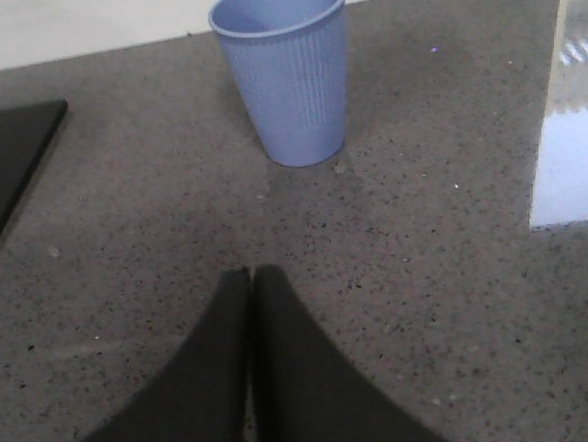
how much to move the arm left or right and up or down so it lines up with the pale blue ribbed cup located at (292, 3)
Answer:
right: 26mm, up: 40mm
Please tell me the depth of the pale blue ribbed cup located at (292, 3) as seen from the camera.
Answer:
around 347mm
